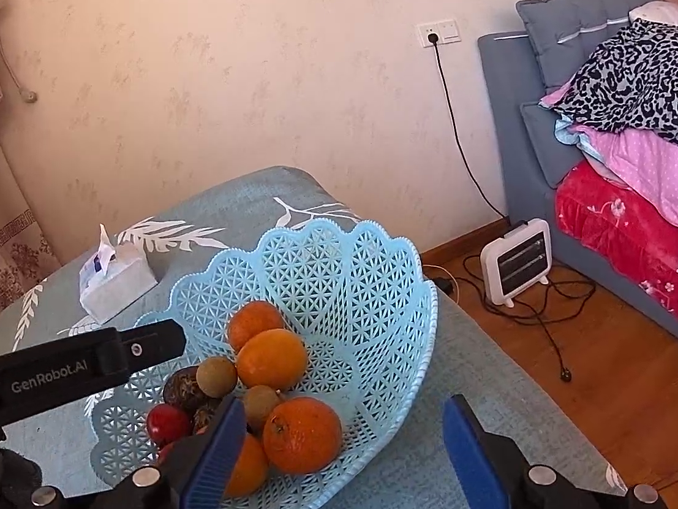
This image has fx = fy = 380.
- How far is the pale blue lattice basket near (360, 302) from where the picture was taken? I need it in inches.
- 9.3 in
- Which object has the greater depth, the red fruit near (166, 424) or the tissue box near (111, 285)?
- The tissue box
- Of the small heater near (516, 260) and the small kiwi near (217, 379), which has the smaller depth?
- The small kiwi
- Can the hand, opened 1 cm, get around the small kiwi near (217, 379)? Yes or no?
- No
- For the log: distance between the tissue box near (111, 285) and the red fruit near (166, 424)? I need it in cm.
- 26.0 cm
